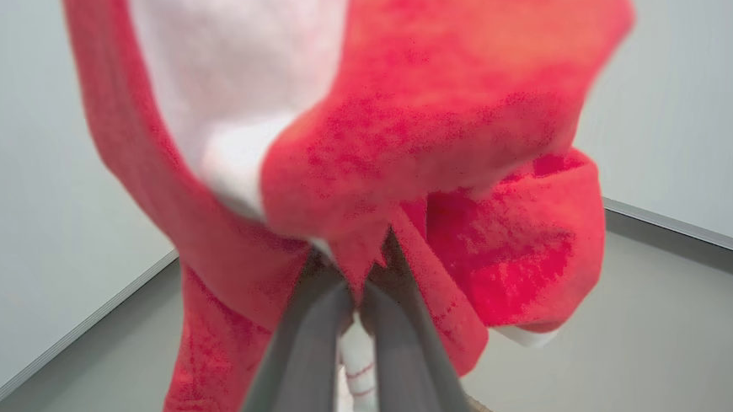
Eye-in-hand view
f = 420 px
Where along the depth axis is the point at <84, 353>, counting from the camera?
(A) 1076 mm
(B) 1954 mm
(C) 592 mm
C

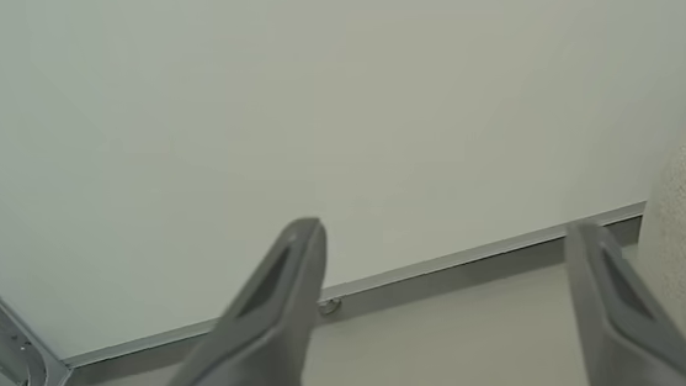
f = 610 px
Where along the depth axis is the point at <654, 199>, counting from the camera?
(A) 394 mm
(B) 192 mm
A

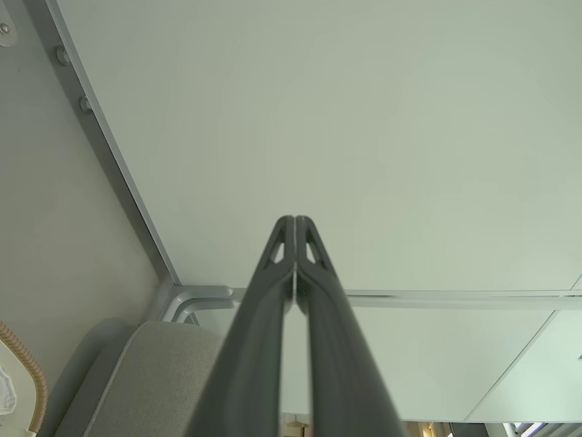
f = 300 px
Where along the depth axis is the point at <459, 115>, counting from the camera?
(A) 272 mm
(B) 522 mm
B

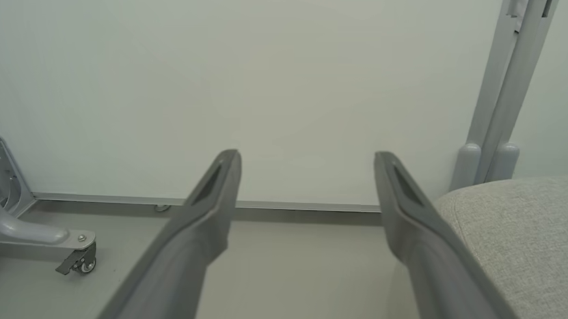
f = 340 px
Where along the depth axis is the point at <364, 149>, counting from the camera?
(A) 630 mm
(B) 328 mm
A

